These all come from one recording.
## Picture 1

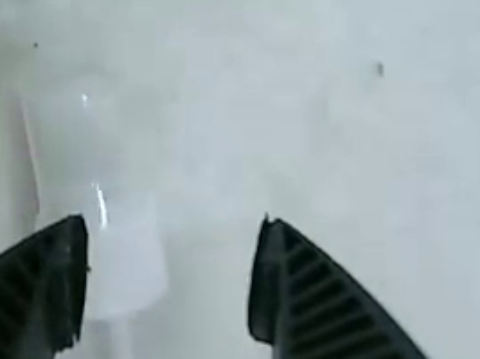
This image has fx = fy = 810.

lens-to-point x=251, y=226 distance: 16.1 centimeters.
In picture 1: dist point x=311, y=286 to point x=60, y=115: 5.9 centimeters.
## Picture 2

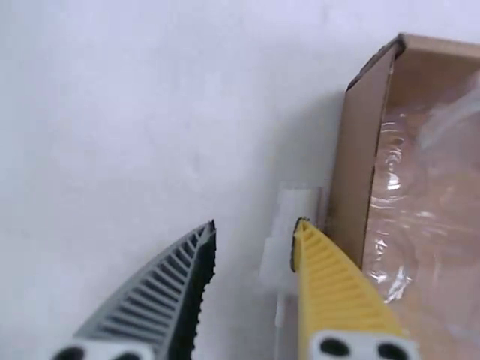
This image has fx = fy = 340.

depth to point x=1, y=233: 15.4 centimeters.
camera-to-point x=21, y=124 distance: 16.0 centimeters.
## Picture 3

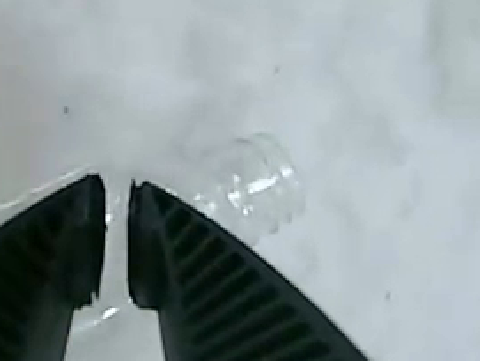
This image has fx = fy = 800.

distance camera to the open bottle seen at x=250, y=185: 16.7 centimeters.
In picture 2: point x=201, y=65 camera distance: 16.5 centimeters.
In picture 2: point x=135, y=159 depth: 15.9 centimeters.
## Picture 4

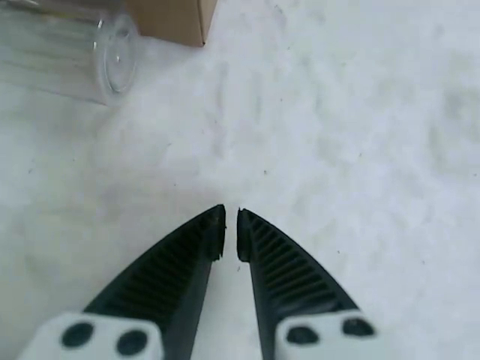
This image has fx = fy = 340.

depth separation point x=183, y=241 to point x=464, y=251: 3.9 centimeters.
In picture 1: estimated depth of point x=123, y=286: 16.3 centimeters.
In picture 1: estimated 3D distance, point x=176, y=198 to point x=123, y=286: 2.2 centimeters.
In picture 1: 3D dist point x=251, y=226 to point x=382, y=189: 2.6 centimeters.
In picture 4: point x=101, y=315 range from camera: 7.9 centimeters.
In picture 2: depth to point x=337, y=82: 16.7 centimeters.
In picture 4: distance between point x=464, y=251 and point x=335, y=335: 11.6 centimeters.
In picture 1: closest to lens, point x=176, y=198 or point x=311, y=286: Point x=311, y=286.
